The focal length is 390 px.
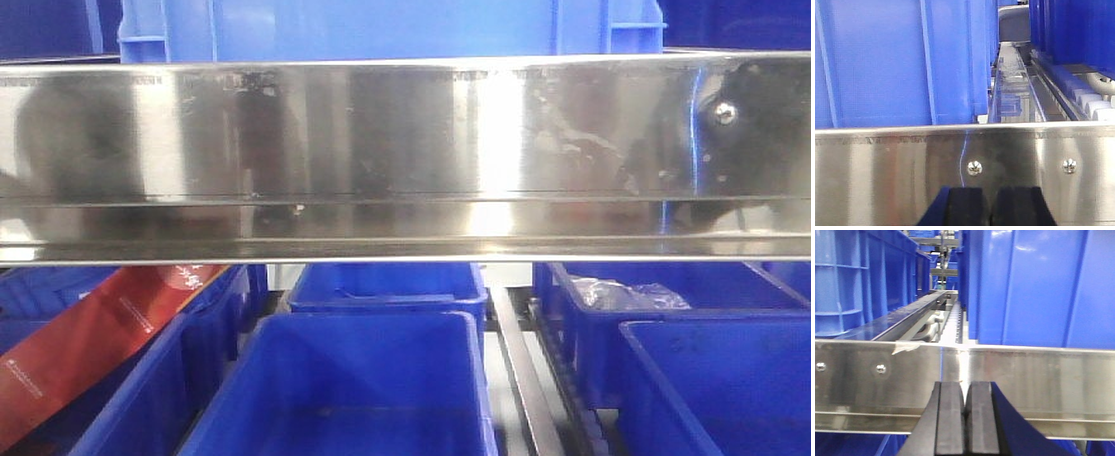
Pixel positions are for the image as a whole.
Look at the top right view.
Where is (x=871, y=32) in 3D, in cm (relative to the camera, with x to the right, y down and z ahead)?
(-6.0, -5.1, 25.4)

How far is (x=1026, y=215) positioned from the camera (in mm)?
95

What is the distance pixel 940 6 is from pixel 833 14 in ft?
0.217

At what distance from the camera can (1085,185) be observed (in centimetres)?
25.0

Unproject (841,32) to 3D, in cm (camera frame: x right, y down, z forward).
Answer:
(-7.7, -5.0, 25.0)

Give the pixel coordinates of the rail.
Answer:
(990, 193)

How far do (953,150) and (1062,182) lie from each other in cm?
7.4

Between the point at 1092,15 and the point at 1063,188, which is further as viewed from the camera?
the point at 1092,15

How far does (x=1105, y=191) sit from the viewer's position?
0.820 feet

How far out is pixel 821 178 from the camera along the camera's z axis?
270 millimetres

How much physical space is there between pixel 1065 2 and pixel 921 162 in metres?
0.570

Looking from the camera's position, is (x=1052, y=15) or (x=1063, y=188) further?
(x=1052, y=15)

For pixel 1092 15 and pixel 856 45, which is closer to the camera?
pixel 856 45

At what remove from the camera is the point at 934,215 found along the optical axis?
0.320 feet

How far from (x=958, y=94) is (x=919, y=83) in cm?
2.6

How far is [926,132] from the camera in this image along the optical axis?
268mm

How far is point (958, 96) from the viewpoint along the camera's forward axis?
0.254 meters

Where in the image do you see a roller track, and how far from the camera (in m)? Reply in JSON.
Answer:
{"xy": [1087, 94], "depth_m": 0.433}

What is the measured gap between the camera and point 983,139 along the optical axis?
26.1 cm
